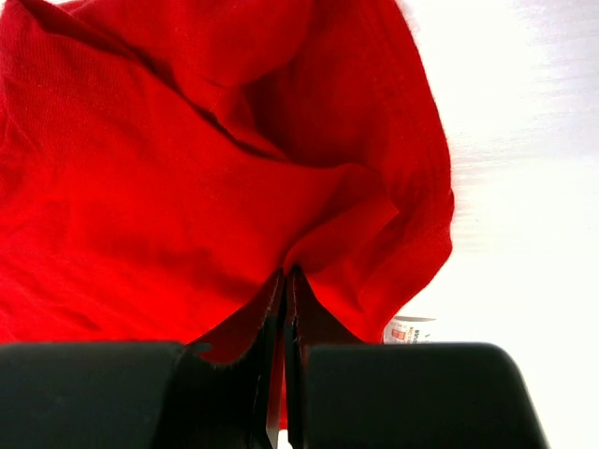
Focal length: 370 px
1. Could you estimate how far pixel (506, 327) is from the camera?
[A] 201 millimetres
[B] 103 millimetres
A
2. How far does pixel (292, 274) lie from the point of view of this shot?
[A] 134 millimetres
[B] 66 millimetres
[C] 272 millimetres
A
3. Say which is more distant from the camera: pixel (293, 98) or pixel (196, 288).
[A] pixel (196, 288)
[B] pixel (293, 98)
A
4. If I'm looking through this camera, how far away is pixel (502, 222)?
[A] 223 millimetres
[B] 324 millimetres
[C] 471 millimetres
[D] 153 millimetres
D
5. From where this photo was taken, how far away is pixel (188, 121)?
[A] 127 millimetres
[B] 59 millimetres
A
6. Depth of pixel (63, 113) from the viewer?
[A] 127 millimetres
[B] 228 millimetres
A
